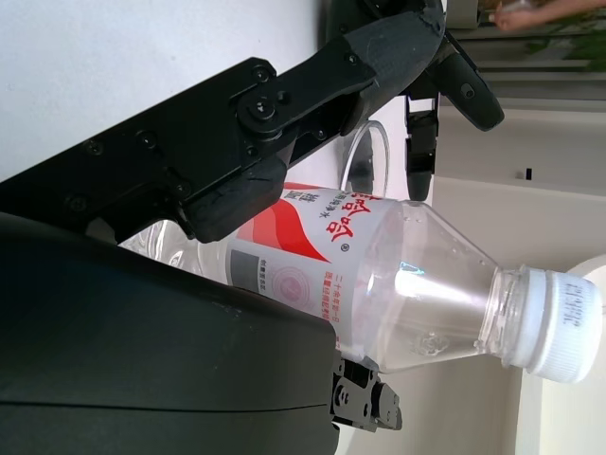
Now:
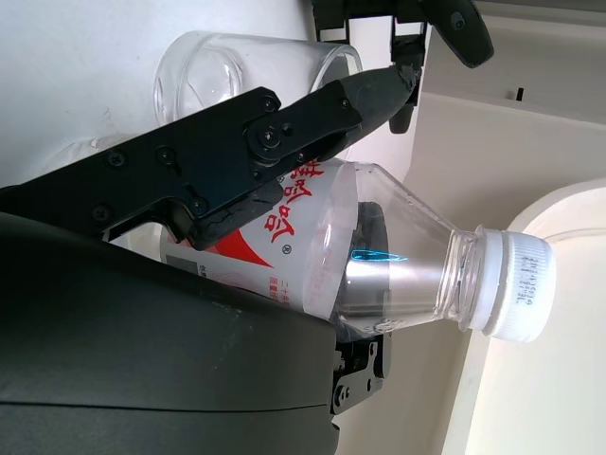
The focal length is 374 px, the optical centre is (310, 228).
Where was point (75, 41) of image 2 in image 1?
[135, 109]
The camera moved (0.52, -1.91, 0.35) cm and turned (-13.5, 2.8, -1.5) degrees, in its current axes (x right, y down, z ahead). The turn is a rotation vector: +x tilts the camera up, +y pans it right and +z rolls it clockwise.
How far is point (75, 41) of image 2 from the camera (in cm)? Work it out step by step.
In image 1: (135, 109)
Lens distortion: small
Without the rotation = (135, 109) rotated by (13.5, -2.8, 1.5) degrees = (95, -9)
Parallax in y = -9 − 41 = -50 px
Pixels from centre = -9 − 228 = -237 px
Depth = (focal length × move down − pixels from centre × move ahead) ÷ parallax = (374 × (-1.91) − (-237) × 0.35) ÷ (-50) = (-714.34 − (-82.95)) ÷ (-50) = -631.39 ÷ (-50) = 12.6 cm
